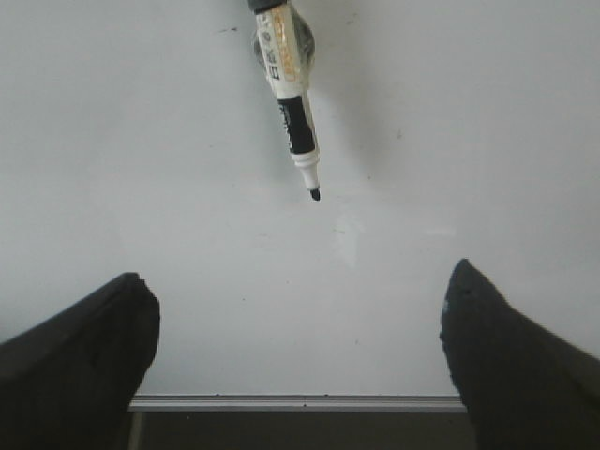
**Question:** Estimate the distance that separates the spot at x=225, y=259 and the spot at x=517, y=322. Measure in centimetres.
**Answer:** The straight-line distance between the spot at x=225, y=259 and the spot at x=517, y=322 is 22.9 centimetres.

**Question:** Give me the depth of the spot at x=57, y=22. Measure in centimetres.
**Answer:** In this image, the depth of the spot at x=57, y=22 is roughly 22.3 centimetres.

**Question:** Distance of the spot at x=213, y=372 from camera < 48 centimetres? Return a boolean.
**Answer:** true

